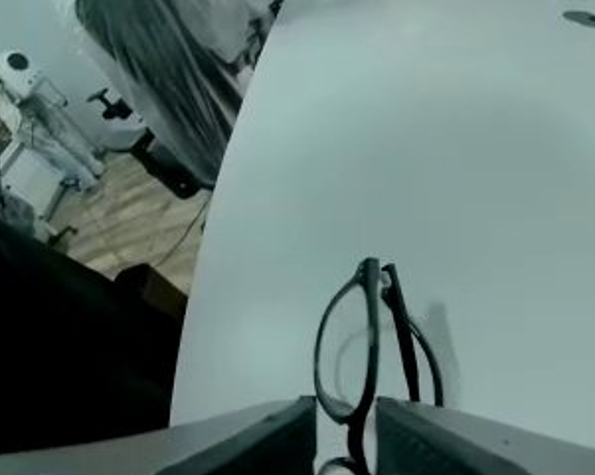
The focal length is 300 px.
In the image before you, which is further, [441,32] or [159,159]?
[159,159]

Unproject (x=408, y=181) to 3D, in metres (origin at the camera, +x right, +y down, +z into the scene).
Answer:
(0.075, -0.039, 0.192)

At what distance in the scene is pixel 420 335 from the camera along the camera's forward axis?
134 mm

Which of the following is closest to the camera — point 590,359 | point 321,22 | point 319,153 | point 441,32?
point 590,359

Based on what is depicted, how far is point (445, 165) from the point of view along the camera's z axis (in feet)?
0.61

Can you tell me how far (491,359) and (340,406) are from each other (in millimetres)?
76

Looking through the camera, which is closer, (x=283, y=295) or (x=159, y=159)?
(x=283, y=295)

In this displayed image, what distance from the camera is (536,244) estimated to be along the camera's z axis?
0.435ft

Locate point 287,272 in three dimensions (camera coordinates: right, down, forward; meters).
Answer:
(-0.006, 0.022, 0.186)

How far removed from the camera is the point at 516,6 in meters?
0.30

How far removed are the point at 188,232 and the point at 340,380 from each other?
159.4cm

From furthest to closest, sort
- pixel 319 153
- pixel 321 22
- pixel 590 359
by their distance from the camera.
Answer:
1. pixel 321 22
2. pixel 319 153
3. pixel 590 359

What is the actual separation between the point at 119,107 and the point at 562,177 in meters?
2.72

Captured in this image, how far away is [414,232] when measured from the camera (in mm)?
168

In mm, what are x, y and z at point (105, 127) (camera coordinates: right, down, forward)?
(-1821, -1037, 2561)

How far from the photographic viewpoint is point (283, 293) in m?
0.18

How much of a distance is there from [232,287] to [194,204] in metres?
1.65

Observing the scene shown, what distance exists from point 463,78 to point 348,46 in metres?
0.18

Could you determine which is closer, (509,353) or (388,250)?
(509,353)

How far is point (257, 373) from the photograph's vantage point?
0.15 metres

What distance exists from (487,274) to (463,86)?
0.19 metres

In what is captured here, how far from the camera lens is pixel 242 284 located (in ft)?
0.64

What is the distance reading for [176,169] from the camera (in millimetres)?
910
